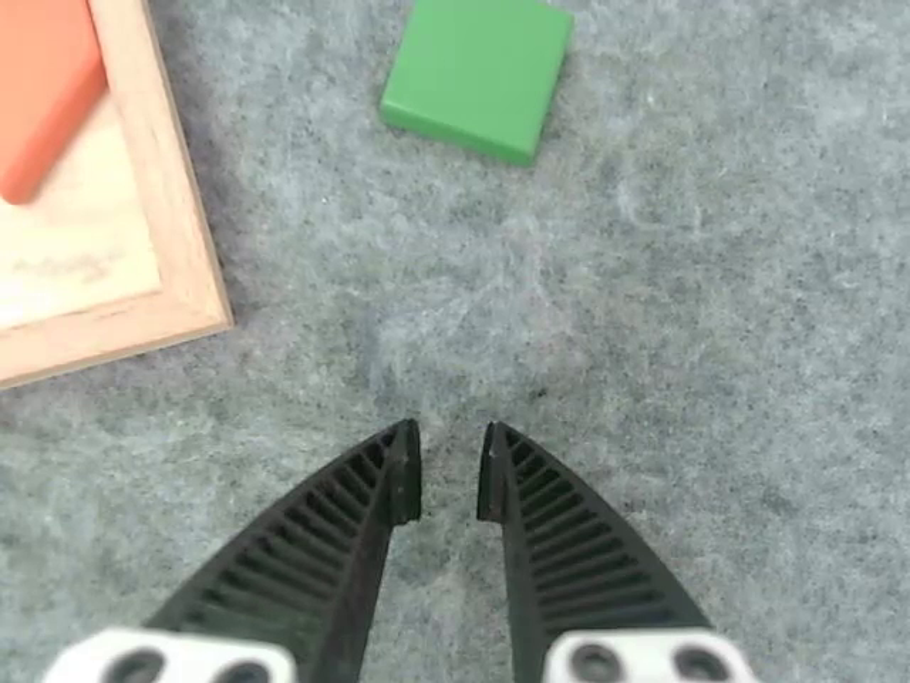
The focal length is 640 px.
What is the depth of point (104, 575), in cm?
13.1
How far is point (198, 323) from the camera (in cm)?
13.0
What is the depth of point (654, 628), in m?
0.082
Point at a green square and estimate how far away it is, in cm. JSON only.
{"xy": [479, 73], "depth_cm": 14.3}
